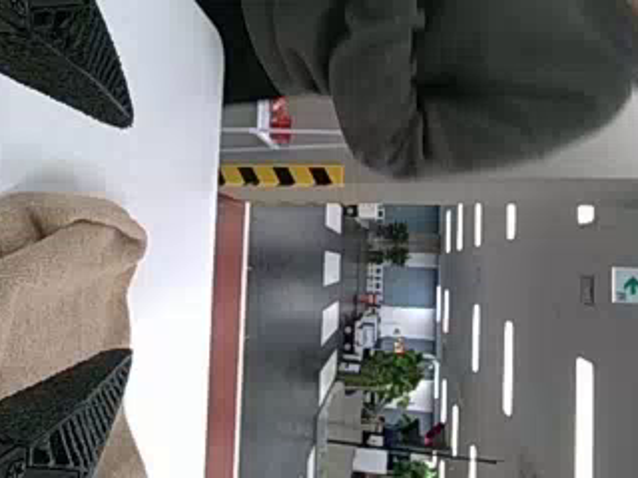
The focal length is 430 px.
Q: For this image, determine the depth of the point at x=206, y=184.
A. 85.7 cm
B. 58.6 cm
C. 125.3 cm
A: B
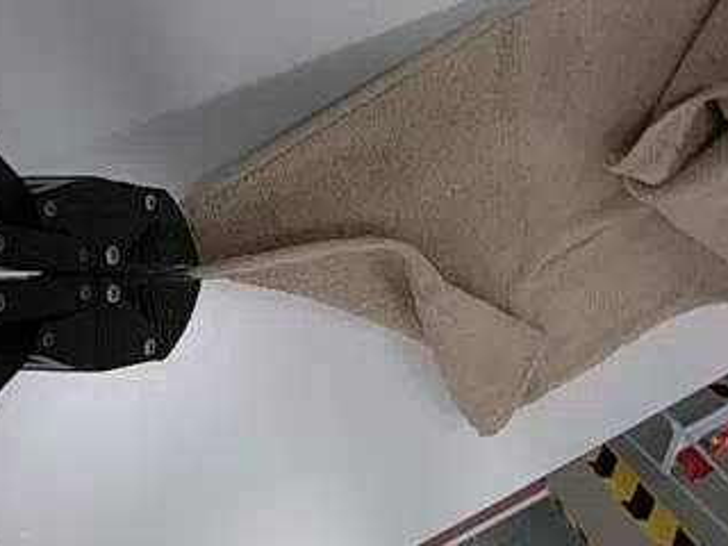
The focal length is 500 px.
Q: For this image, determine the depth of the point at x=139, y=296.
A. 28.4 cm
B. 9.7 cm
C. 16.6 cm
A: C
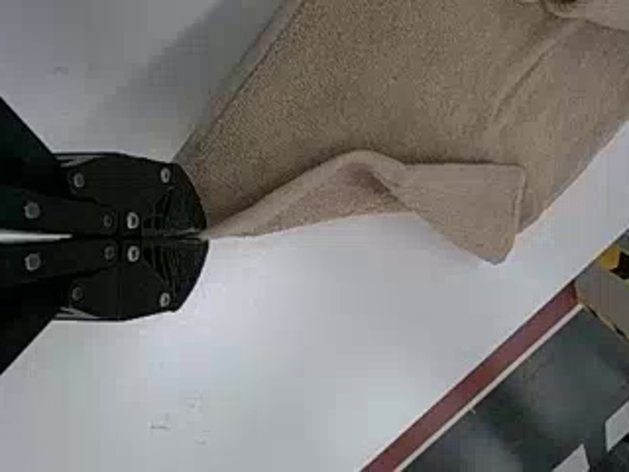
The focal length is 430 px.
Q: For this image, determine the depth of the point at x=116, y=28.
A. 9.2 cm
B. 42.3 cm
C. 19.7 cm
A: C
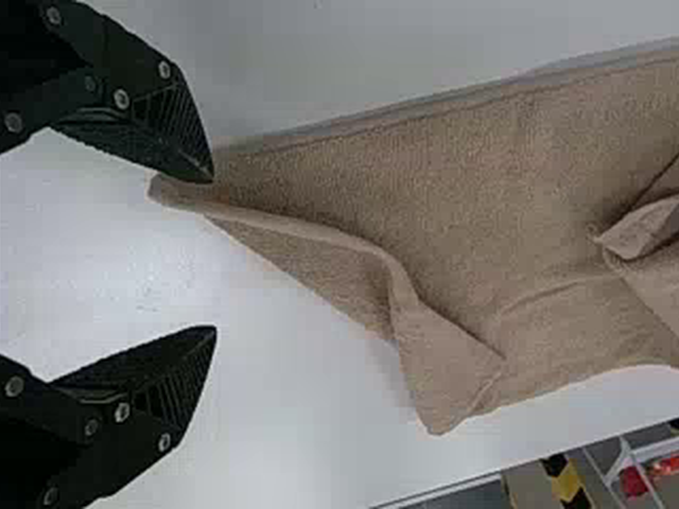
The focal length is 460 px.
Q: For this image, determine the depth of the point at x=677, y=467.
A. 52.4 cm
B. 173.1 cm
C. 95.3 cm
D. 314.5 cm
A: B
